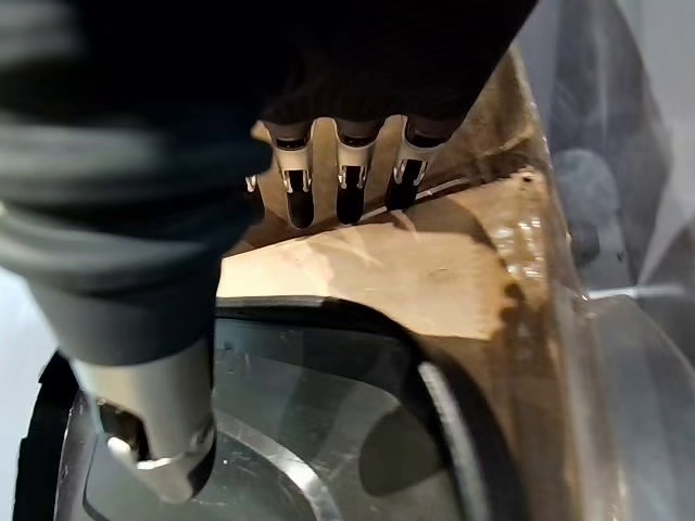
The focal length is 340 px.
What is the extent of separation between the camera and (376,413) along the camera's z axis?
129 millimetres

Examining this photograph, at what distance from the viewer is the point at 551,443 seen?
0.389ft

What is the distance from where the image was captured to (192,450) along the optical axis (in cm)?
8.2

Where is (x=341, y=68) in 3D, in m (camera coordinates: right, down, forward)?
(0.002, -0.040, 0.066)

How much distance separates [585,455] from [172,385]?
0.457 ft

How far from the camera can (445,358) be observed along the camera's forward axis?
127mm

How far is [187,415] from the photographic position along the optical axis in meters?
0.075

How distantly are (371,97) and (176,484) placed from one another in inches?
4.03

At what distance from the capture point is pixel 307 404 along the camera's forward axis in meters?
0.143

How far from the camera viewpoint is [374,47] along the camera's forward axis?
0.062m

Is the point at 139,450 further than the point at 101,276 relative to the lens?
Yes

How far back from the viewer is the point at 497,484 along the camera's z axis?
0.103 meters

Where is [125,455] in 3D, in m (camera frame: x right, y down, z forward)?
(-0.044, 0.038, 0.074)

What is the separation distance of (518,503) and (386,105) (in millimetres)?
121

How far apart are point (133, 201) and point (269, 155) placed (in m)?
0.025

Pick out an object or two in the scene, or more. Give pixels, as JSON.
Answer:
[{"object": "black shell", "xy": [305, 435]}, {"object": "cardboard sheet", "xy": [413, 272]}]

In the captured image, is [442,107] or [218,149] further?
[442,107]

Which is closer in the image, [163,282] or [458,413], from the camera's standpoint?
[163,282]
